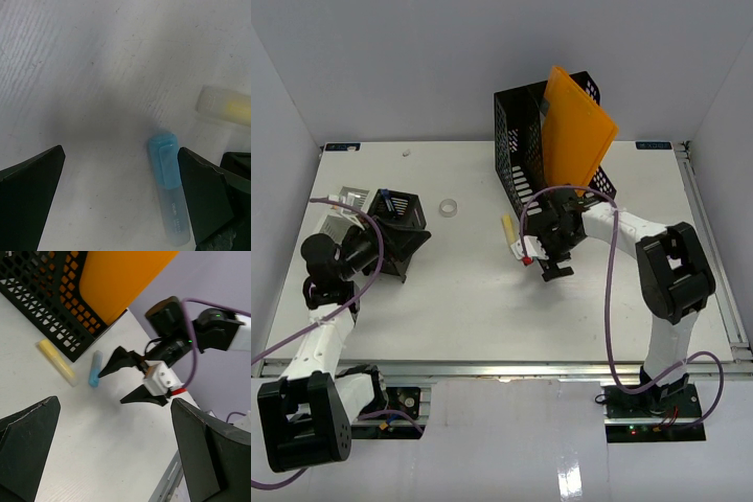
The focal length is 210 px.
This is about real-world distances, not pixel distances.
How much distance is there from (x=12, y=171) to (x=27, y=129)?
63 mm

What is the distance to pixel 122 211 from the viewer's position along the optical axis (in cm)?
18.9

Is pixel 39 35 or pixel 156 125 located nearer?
pixel 39 35

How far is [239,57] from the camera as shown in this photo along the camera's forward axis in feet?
0.540

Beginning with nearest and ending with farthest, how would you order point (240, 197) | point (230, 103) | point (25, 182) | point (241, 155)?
point (240, 197), point (25, 182), point (230, 103), point (241, 155)

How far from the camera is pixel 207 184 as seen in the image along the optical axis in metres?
0.096

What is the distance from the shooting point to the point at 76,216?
182 mm

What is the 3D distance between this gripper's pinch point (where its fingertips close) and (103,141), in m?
0.022

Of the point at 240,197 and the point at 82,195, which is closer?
the point at 240,197

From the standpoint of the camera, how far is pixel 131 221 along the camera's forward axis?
0.638 ft

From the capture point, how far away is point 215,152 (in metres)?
0.188

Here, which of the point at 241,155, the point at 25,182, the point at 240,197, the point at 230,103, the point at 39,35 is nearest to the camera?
the point at 240,197

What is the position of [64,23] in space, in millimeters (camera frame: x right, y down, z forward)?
(-40, -67, 136)

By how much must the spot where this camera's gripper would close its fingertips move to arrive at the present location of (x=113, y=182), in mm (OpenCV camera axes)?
(-6, 31, 29)

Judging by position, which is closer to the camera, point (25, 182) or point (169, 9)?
point (25, 182)

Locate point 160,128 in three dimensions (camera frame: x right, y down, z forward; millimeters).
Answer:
(29, 2, 171)

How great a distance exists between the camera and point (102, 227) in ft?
0.625

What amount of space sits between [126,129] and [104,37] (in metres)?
0.070

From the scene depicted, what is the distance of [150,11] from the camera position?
14.3 cm

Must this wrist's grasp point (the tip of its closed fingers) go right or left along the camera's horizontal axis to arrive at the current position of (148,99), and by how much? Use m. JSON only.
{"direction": "right", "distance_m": 0.022}

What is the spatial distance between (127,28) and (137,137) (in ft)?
0.272

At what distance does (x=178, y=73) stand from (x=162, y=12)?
45mm

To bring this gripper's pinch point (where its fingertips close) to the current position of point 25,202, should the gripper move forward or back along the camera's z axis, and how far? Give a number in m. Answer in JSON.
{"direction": "back", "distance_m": 0.053}

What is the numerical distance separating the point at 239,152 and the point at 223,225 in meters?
0.132

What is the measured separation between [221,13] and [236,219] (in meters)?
0.146

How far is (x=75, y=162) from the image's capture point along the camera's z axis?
0.166 meters

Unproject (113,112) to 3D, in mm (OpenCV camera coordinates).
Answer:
(-9, -10, 160)
